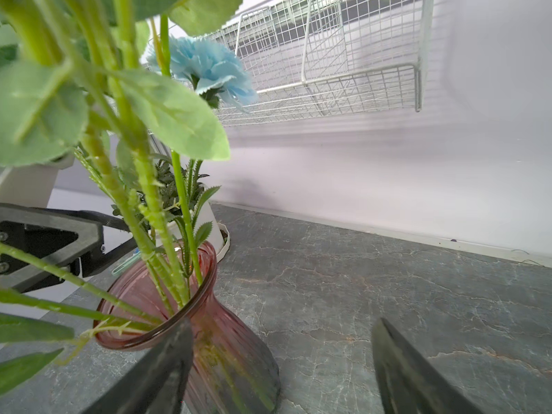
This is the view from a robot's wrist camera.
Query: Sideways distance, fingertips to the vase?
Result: left: 4.6 centimetres
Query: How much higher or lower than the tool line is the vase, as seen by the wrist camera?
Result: down: 16.4 centimetres
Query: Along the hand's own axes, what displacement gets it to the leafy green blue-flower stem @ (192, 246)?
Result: left: 7.2 centimetres; down: 2.6 centimetres; forward: 9.1 centimetres
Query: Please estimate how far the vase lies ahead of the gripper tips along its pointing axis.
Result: about 6.8 centimetres
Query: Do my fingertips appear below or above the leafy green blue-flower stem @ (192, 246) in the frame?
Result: below
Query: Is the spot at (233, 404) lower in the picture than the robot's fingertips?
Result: yes
